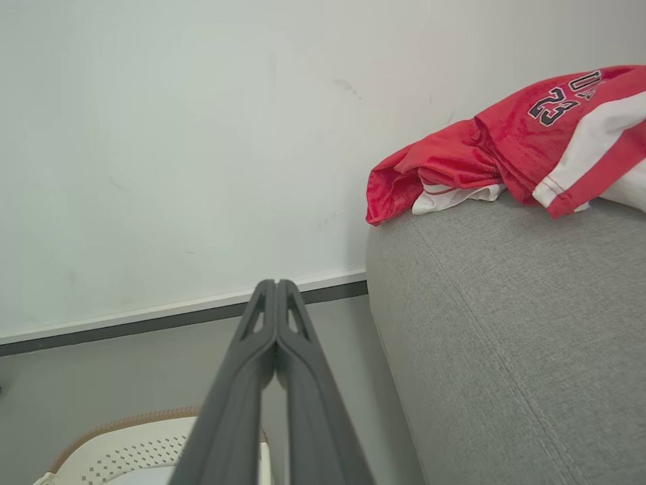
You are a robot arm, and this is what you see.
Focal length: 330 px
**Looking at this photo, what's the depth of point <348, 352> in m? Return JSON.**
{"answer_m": 0.636}

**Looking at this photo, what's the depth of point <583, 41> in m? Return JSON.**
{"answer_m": 0.536}

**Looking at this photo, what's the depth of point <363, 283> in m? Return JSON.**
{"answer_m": 0.738}

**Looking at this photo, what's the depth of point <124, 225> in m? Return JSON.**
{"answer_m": 0.601}

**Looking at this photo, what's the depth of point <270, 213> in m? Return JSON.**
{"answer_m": 0.630}

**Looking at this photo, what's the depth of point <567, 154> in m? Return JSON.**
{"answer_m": 0.261}

